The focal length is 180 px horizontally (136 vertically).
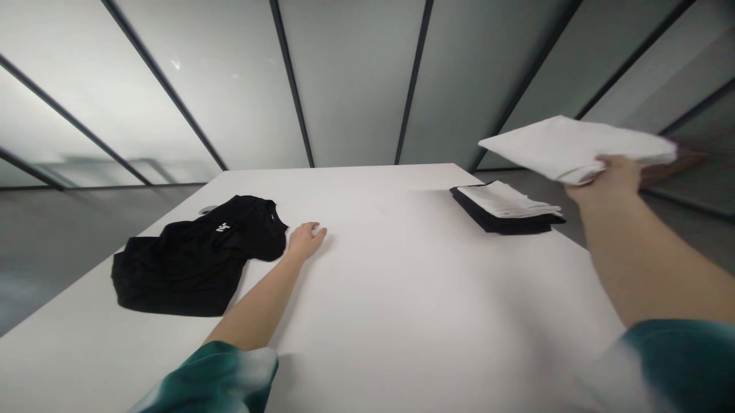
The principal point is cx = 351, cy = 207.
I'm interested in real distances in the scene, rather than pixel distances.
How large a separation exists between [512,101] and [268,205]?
7.981 feet

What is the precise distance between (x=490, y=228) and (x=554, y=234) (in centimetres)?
18.7

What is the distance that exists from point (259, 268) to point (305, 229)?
0.160 meters

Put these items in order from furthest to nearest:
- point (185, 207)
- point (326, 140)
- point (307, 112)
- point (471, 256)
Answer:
point (326, 140) → point (307, 112) → point (185, 207) → point (471, 256)

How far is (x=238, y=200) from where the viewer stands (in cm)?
66.6

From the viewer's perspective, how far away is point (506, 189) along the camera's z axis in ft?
1.917

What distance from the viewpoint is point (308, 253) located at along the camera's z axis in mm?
422

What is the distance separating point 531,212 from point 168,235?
3.309 ft

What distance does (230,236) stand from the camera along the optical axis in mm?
497

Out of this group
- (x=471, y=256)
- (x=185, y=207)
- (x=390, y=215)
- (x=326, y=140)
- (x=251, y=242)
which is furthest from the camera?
(x=326, y=140)

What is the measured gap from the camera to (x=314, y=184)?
771 millimetres

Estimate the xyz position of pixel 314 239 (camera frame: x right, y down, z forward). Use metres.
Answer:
(-0.092, 0.106, 0.443)

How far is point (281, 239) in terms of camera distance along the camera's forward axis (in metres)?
0.499

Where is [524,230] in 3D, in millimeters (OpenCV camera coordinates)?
(484, 84, 500)

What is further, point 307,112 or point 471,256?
point 307,112

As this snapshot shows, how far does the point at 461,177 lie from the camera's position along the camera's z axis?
0.812 m

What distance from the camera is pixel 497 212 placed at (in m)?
0.494

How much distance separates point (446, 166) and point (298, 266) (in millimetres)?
938

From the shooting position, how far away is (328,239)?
484mm

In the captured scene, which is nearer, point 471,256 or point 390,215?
point 471,256

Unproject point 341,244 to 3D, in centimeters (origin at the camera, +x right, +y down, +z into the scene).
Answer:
(-2.6, 12.8, 46.9)

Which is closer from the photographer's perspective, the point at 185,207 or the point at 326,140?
the point at 185,207

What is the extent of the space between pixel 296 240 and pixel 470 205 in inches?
21.88
